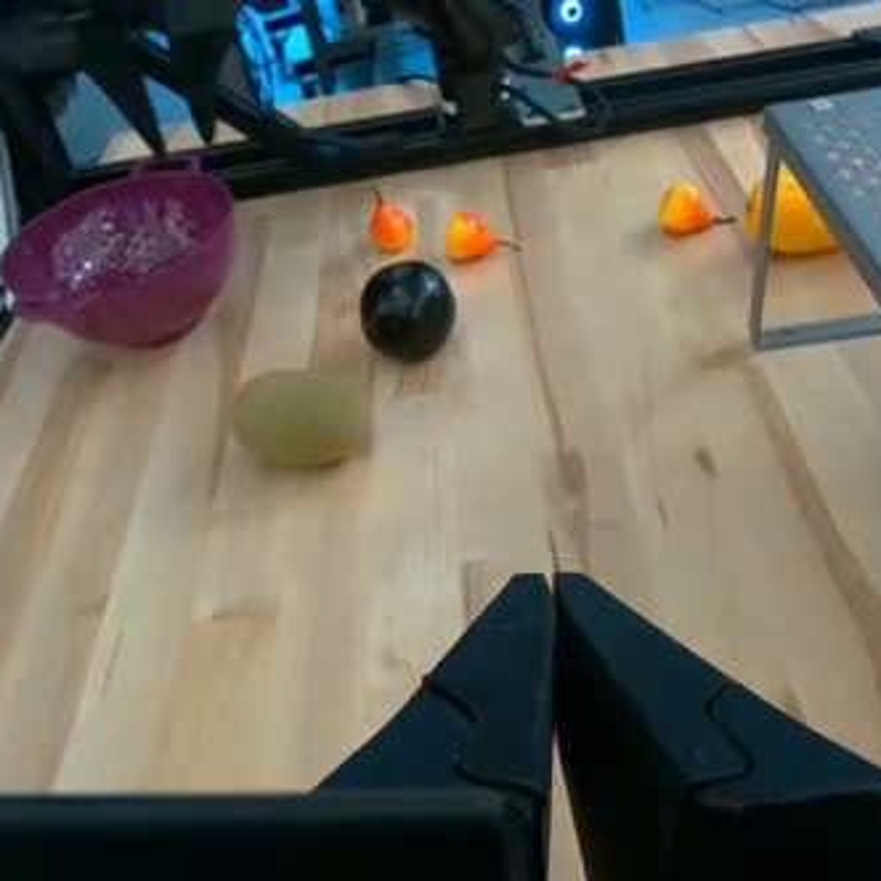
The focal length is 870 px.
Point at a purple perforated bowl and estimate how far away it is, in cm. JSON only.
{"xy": [160, 213], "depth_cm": 59.4}
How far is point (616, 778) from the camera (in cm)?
7.5
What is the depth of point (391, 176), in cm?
69.9
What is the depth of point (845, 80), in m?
0.677
